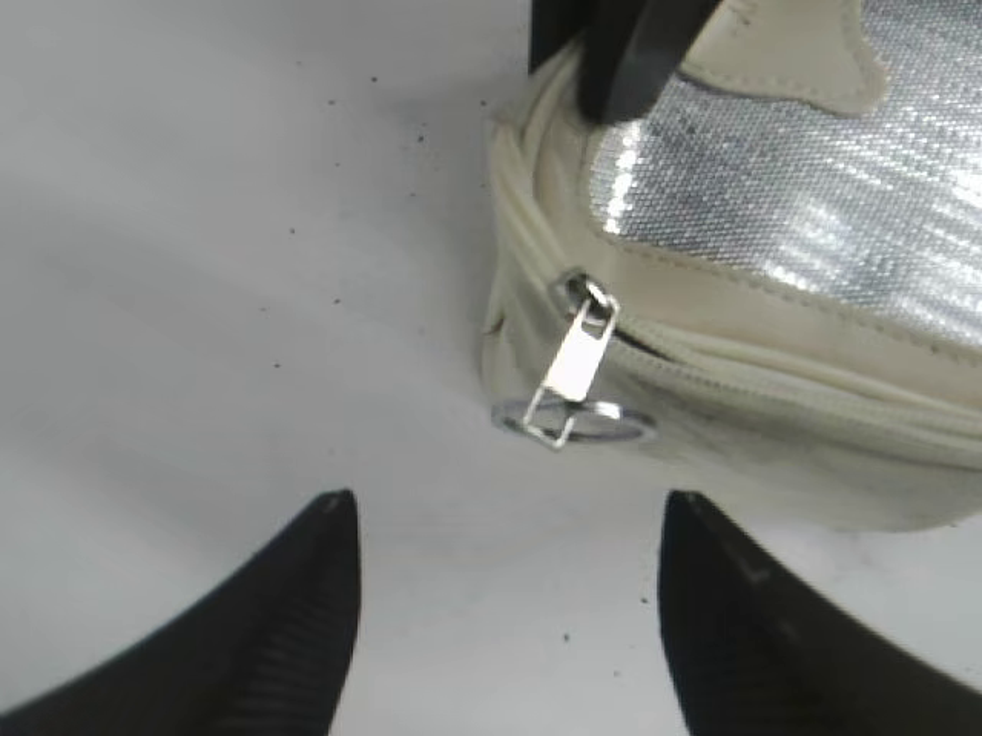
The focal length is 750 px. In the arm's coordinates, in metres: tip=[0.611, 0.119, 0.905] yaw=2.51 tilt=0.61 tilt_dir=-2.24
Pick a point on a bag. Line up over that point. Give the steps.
Bag: at (738, 279)
Going straight down, the gripper lands at: (488, 534)
Offset right in the image ≈ 0.045 m
Offset up in the image ≈ 0.049 m
Image right, in the arm's axes = (cos(yaw), sin(yaw)) = (cos(2.51), sin(2.51)) = (-0.807, 0.590)
Image up, in the arm's axes = (-sin(yaw), cos(yaw)) = (-0.590, -0.807)
Move = offset right * image right + offset up * image up = 0.045 * (-0.807, 0.590) + 0.049 * (-0.590, -0.807) = (-0.065, -0.013) m
New position = tip + move = (0.611, 0.119) + (-0.065, -0.013) = (0.546, 0.106) m
Distance to move = sqrt((-0.065)^2 + (-0.013)^2) = 0.066 m
Lined up before moving (within 0.02 m)? 0.066 >= 0.02, so no
